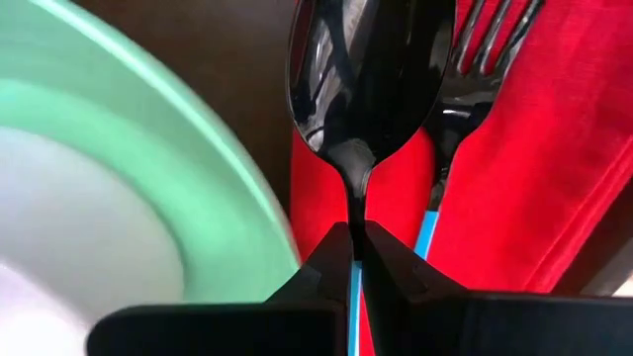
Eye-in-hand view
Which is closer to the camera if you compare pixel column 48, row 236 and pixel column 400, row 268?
pixel column 400, row 268

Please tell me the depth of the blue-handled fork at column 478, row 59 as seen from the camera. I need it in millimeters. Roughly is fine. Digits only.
97

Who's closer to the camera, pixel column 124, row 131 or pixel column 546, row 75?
pixel column 546, row 75

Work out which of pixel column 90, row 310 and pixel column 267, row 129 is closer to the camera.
pixel column 90, row 310

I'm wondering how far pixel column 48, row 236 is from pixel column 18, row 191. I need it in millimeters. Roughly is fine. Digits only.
20

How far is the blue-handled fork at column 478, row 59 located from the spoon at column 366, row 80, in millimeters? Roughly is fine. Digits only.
37

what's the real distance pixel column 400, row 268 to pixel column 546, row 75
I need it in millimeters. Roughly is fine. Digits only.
78

